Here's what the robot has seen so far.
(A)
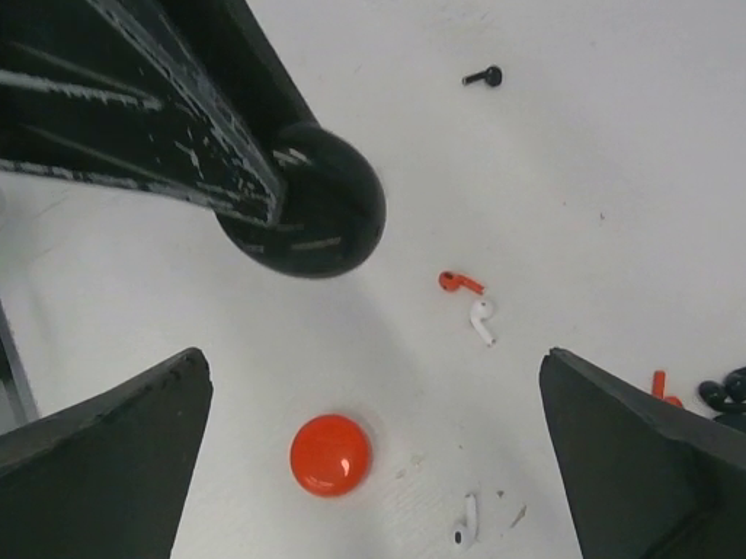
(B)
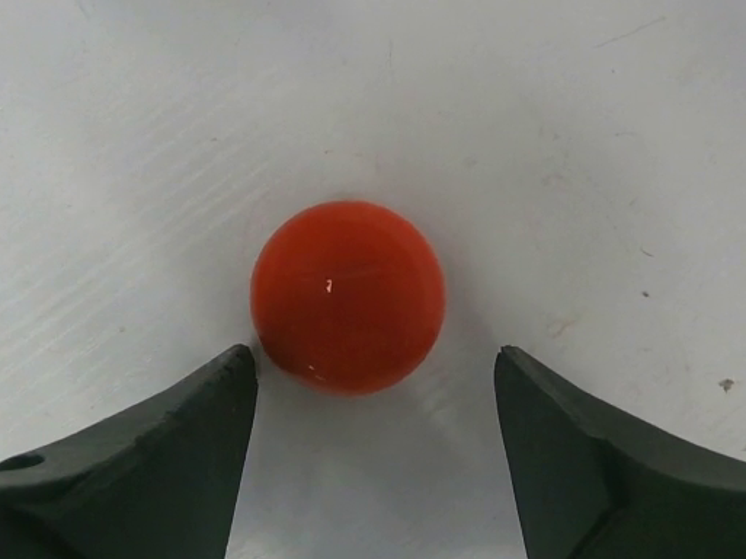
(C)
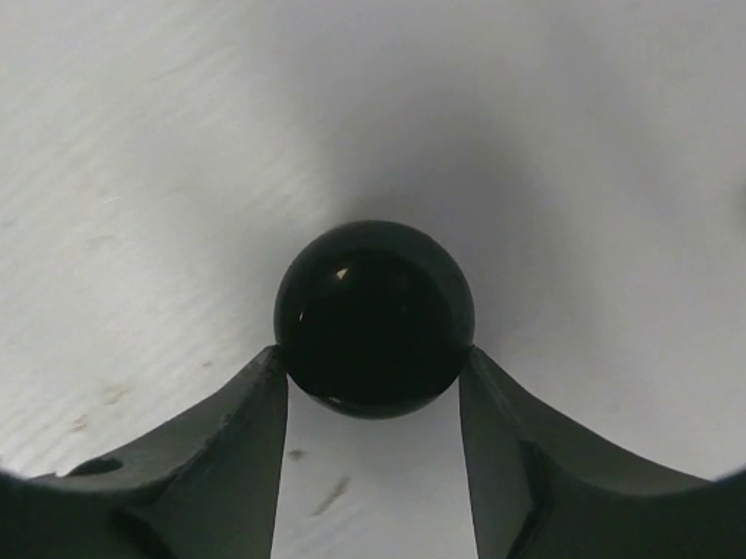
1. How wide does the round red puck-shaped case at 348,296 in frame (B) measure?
The estimated width of the round red puck-shaped case at 348,296 in frame (B) is 0.049 m.
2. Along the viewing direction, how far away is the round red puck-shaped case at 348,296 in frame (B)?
Looking through the camera, the round red puck-shaped case at 348,296 in frame (B) is about 0.137 m away.
